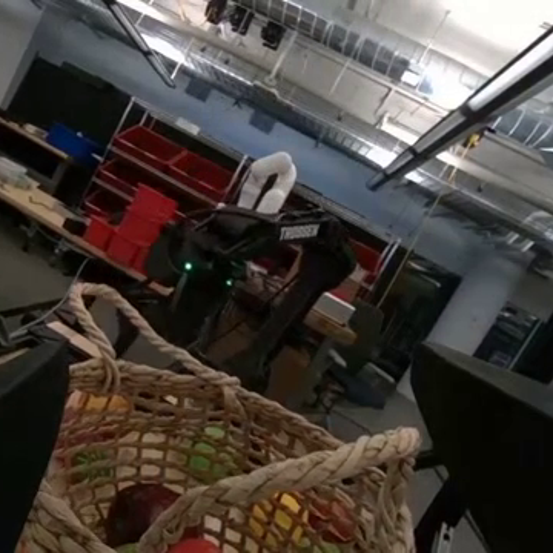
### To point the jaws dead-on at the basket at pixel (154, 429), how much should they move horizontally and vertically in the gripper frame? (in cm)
Move the gripper 5.6 centimeters left and 22.2 centimeters down.

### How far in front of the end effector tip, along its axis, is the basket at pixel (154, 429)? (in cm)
Close to 27.9 centimeters.

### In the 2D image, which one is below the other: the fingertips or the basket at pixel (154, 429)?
The basket at pixel (154, 429) appears below the fingertips in the 2D image.

